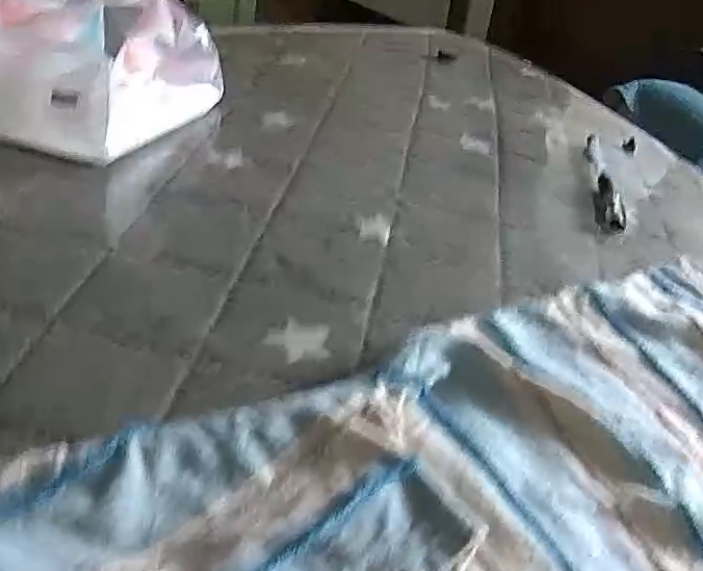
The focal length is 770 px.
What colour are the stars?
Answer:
The stars are white.
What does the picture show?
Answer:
A striped cloth lies on a table with a grey, star-patterned surface, with a shiny pale package and a few small dark items further back.
Say how far the point at x=168, y=237 is from the spot at pixel x=479, y=56.
Answer:
It's about 455 mm.
How far is the spot at pixel x=479, y=56 from where the picture was taken?
Answer:
That's 678 mm.
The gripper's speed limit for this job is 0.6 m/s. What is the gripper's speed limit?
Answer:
0.6 m/s
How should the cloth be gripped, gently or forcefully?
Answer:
Gently
Judging from the image, how far is the spot at pixel x=495, y=245 from the spot at pixel x=396, y=375?
Answer:
It's about 143 mm.
Which would the camera see as farther away: the point at x=168, y=237 or the spot at pixel x=495, y=245?
Answer:
My answer is the spot at pixel x=495, y=245.
